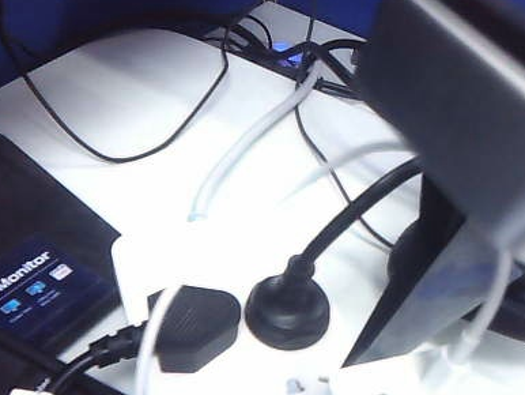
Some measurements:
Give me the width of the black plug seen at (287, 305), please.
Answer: about 3.4 cm
